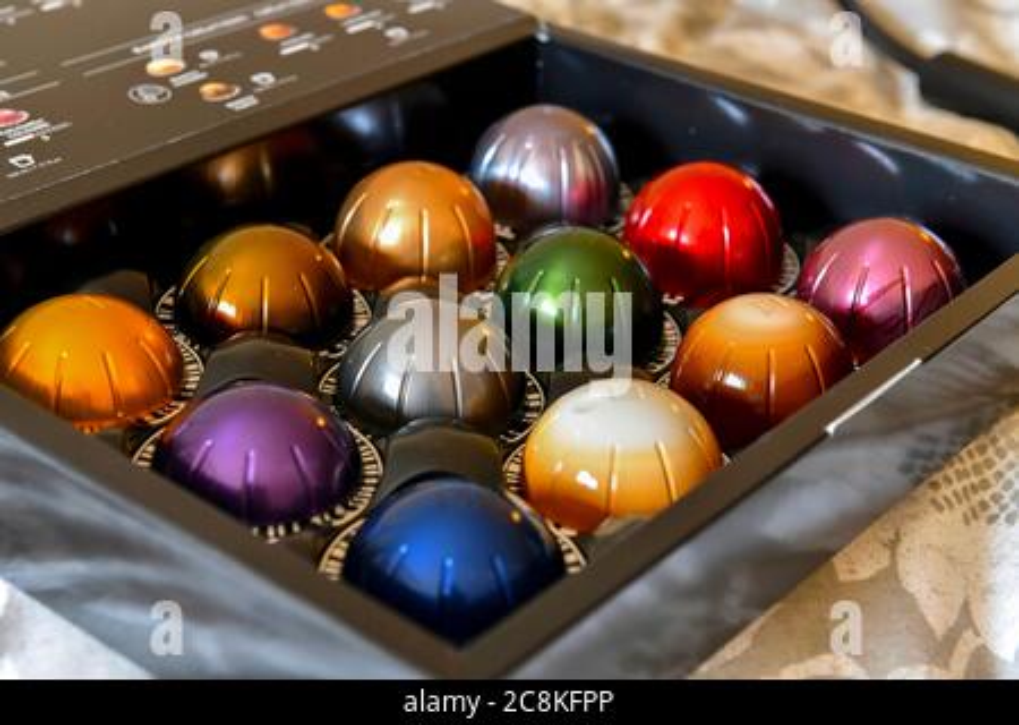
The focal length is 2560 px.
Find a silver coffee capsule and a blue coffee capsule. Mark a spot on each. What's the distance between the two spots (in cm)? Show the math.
Silver coffee capsule: pixel (429, 372), depth ~ 71.3 cm
Blue coffee capsule: pixel (454, 556), depth ~ 62.7 cm
Offset across the image ~ 4.5 cm
Depth offset = 71.3 - 62.7 = 8.6 cm
Distance = sqrt(offset across the image**2 + depth offset**2) = sqrt(4.5**2 + 8.6**2) = 9.7 cm
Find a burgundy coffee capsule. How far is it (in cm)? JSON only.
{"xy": [879, 282], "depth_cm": 76.4}
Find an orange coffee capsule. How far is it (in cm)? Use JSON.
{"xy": [757, 363], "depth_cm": 72.0}
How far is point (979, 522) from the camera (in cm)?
73.0
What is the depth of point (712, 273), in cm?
79.2
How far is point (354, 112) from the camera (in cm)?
82.2
